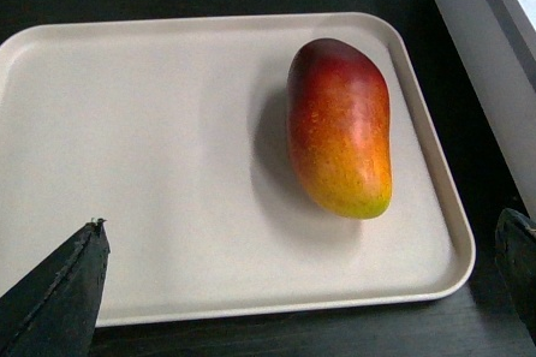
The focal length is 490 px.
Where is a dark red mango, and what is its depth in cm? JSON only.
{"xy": [339, 126], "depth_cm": 26.2}
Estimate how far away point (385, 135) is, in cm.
27.0
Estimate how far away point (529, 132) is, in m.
0.273
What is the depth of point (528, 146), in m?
0.274
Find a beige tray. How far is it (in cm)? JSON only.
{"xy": [124, 143], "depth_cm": 31.9}
